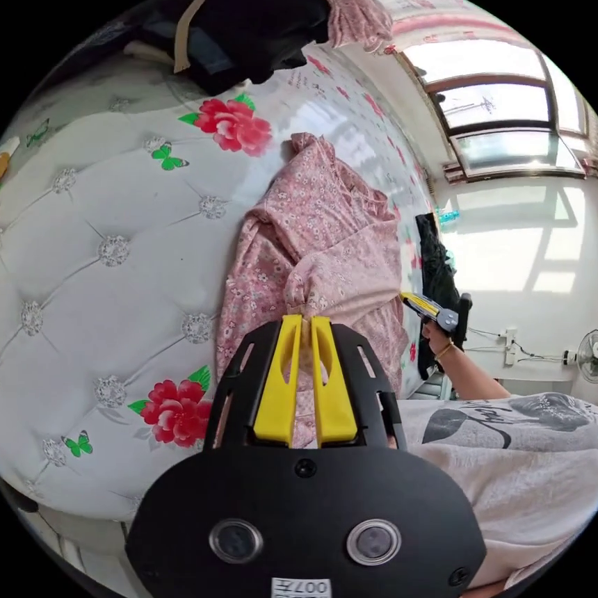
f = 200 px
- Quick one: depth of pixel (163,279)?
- About 16.5 cm.
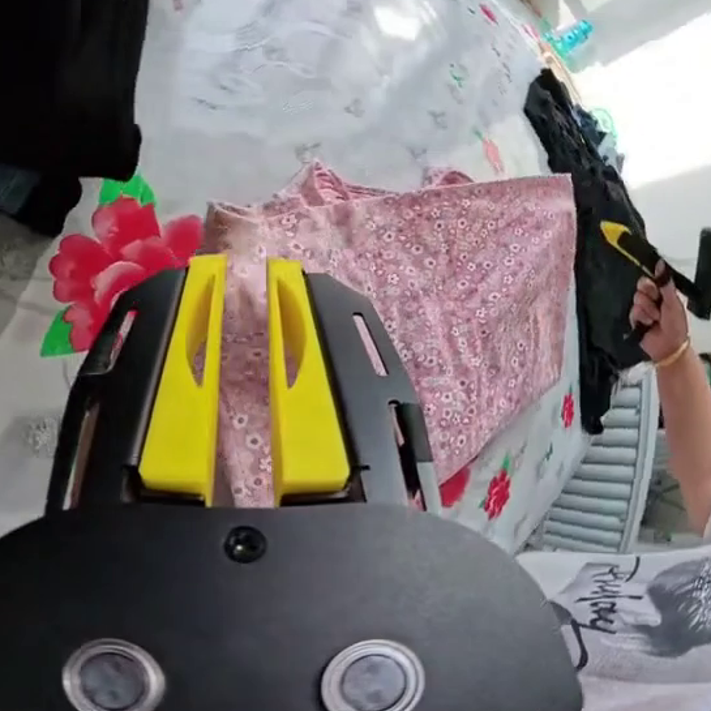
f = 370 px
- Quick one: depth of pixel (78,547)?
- About 4.4 cm.
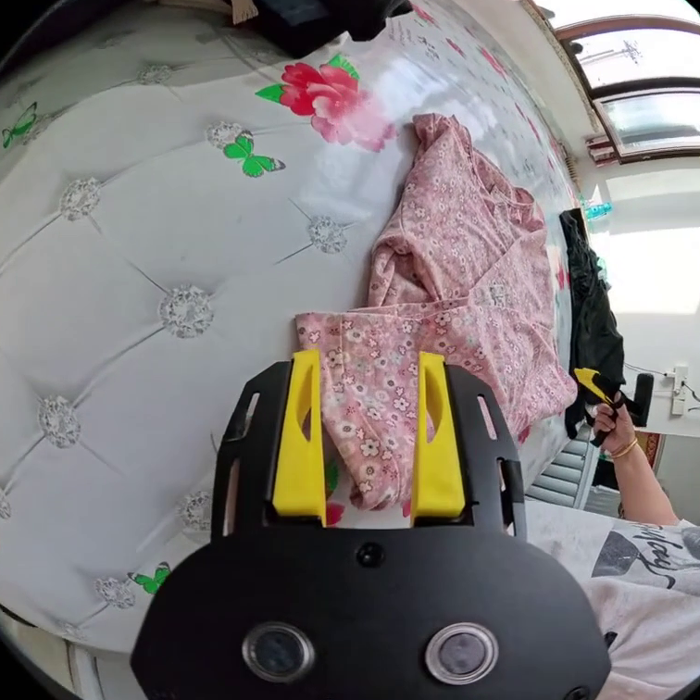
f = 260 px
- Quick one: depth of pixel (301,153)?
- About 17.9 cm.
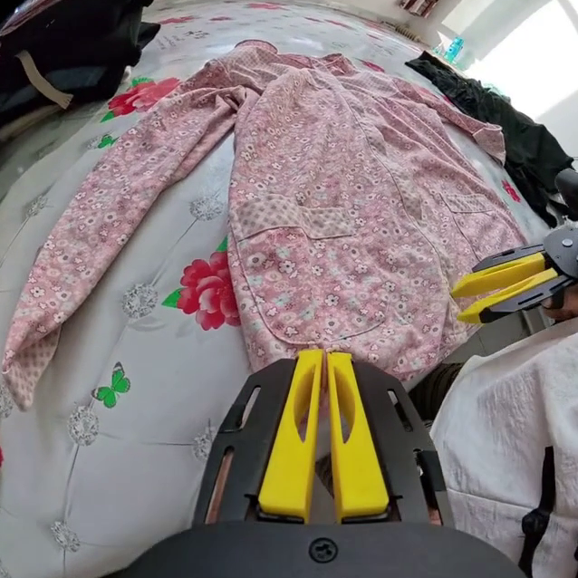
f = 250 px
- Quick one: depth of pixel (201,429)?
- About 16.8 cm.
